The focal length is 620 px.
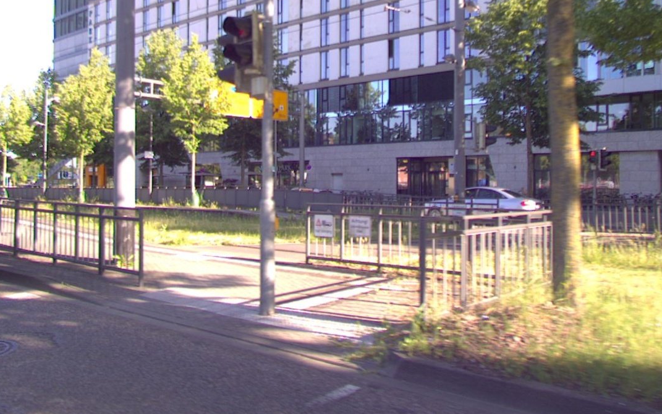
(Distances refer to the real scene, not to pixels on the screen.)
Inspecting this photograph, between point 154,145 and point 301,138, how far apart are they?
12771 mm

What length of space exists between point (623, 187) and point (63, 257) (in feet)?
148

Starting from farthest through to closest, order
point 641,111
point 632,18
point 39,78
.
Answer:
point 39,78, point 641,111, point 632,18

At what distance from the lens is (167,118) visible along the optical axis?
4604 centimetres

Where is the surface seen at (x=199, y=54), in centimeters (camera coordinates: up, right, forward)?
(646, -577, 2649)

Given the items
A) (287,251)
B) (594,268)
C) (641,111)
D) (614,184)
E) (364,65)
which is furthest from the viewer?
(364,65)

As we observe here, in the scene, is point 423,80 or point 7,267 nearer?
point 7,267

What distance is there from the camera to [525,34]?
1033 inches

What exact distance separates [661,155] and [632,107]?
331 centimetres

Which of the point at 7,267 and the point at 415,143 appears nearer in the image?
the point at 7,267

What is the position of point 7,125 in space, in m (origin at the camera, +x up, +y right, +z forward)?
(5.02, -20.57, 38.35)

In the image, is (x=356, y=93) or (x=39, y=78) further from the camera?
(x=39, y=78)

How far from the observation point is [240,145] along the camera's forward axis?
4153 cm

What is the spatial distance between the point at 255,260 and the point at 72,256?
3234mm

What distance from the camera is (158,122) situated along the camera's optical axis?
149 feet

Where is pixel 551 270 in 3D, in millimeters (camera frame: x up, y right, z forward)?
(-696, 2505, 7148)

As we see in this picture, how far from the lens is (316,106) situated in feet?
180

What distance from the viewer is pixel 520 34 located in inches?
1128

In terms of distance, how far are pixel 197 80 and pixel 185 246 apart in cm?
1446

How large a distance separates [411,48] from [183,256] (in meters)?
40.6

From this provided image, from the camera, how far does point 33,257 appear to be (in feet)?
33.9

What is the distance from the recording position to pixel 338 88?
53.3 meters

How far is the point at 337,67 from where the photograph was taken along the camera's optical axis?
53108 mm
